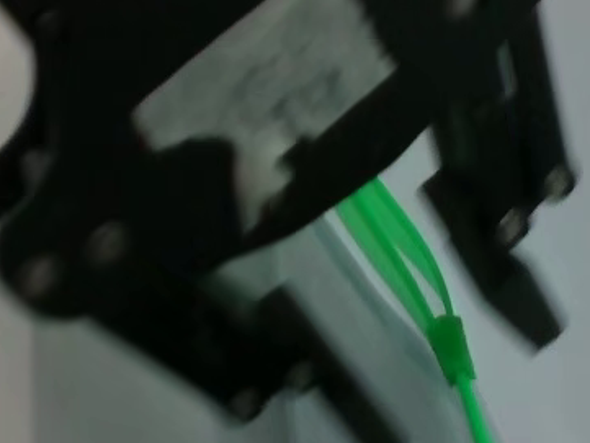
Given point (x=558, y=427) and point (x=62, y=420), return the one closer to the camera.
Point (x=62, y=420) is closer.
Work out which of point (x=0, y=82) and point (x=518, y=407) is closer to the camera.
That would be point (x=0, y=82).
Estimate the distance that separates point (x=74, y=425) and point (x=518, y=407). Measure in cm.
About 21.3 centimetres apart.
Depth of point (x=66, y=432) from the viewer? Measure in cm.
Estimated at 30.5 centimetres.
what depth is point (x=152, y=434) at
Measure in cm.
Looks like 32.9 centimetres.
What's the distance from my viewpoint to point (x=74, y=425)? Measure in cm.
It's about 30.8 centimetres away.
